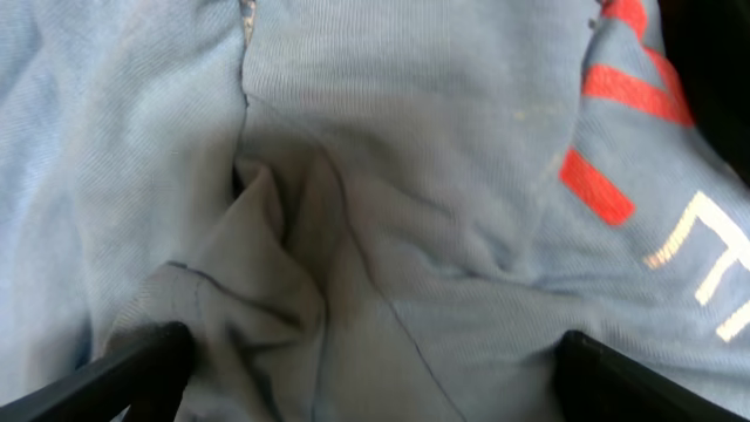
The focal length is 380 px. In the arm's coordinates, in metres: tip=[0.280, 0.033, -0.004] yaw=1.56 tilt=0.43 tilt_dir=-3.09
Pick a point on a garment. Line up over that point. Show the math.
Garment: pixel (449, 226)
Spot straight below the gripper: (372, 342)
Gap right in the picture ~ 0.019 m
Gap up in the picture ~ 0.030 m
Picture right, in the arm's axes = (cos(yaw), sin(yaw)) = (cos(1.56), sin(1.56)) = (0.011, 1.000)
Picture up, in the arm's axes = (-sin(yaw), cos(yaw)) = (-1.000, 0.011)
Move = gap right * picture right + gap up * picture up = 0.019 * (0.011, 1.000) + 0.030 * (-1.000, 0.011) = (-0.030, 0.019) m
Goal = tip + move = (0.280, 0.033) + (-0.030, 0.019) = (0.250, 0.052) m
Length of the move = sqrt((-0.030)**2 + 0.019**2) = 0.036 m
Lined up already (within 0.02 m)? 0.036 >= 0.02, so no
